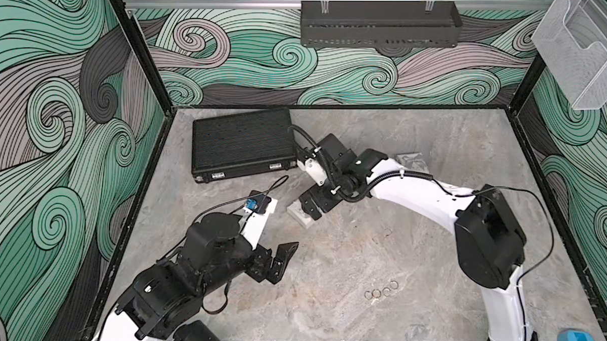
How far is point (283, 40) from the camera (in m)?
1.092
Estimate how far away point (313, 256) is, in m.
0.903
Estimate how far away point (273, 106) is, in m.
1.262
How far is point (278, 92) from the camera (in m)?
1.226
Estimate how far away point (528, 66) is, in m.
1.154
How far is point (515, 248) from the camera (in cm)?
53.7
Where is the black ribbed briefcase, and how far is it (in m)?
(224, 148), 1.050 m
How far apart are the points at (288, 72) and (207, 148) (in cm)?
34.7
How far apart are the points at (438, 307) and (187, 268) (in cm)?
58.5
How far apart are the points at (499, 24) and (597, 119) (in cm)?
36.1
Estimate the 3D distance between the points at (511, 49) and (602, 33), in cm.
28.2
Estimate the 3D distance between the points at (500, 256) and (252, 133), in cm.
74.2
